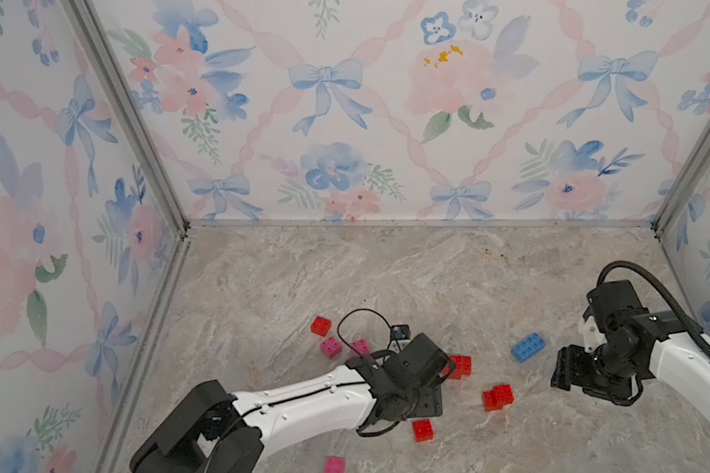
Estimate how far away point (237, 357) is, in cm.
101.0
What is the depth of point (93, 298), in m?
0.915
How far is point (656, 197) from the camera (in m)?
1.210
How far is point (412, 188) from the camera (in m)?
1.188
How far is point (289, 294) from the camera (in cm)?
110.3
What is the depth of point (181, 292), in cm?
110.5
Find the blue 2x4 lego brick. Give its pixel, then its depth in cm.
(528, 347), 99.3 cm
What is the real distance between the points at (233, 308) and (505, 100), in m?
0.709
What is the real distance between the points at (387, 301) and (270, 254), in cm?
30.3
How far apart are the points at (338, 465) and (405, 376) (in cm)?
27.7
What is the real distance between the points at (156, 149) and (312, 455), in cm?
73.0
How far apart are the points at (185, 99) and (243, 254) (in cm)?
35.3
